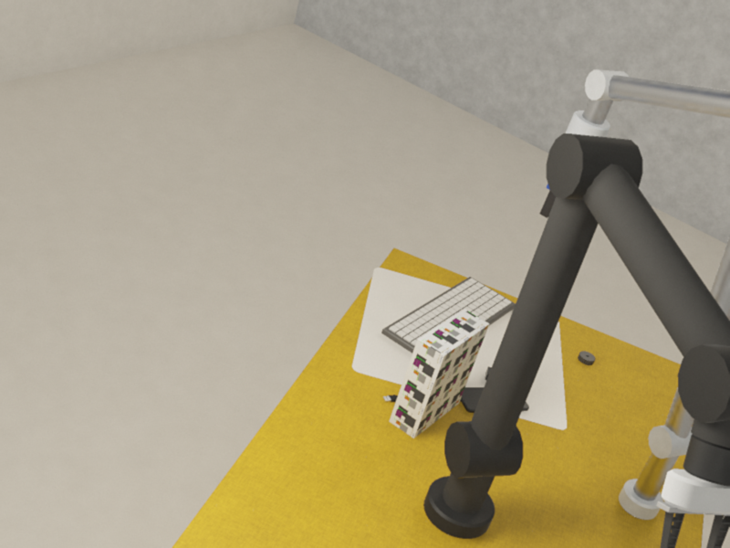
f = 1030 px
Determine whether the spot at <92, 49> or the spot at <451, 511> is closer to the camera. Reply in plain English.
It's the spot at <451, 511>.
What's the difference between how far the spot at <401, 337> is and how far the box near <438, 372> is from the camera (cm)? Reply in plain English.
I'd say 32 cm.
distance from camera to the spot at <93, 324> (cm)? Reply in plain English.
Roughly 332 cm.
What's the range from the camera to the spot at <618, 478> (cm)? Reply in plain English.
Approximately 193 cm.
How far is the spot at <706, 337> from me, looking through this camera (cm)? Reply in plain English.
121 cm, roughly.
What's the distance from my viewpoint to the spot at <573, 136> (cm)? Reply in plain English.
137 cm from the camera.
